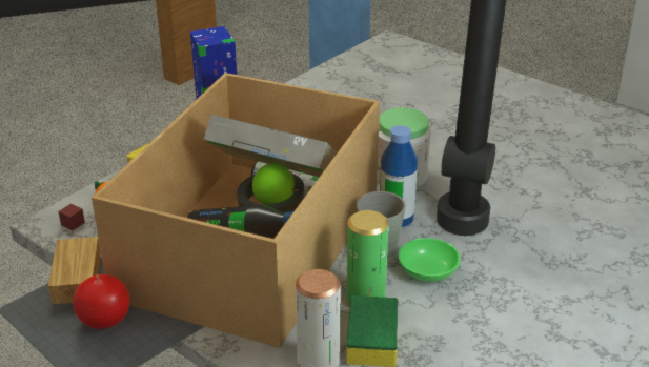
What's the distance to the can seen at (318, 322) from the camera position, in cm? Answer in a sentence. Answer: The distance between the lens and the can seen at (318, 322) is 110 cm.
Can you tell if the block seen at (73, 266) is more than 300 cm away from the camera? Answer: no
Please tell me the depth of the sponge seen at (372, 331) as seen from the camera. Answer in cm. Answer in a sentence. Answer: The distance from the camera to the sponge seen at (372, 331) is 117 cm.
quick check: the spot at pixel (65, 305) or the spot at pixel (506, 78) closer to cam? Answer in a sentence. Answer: Looking at the spot at pixel (65, 305) and the spot at pixel (506, 78), the camera sits closer to the spot at pixel (65, 305).
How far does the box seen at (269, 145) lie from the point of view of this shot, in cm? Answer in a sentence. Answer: Seen from the camera, the box seen at (269, 145) lies at a depth of 132 cm.
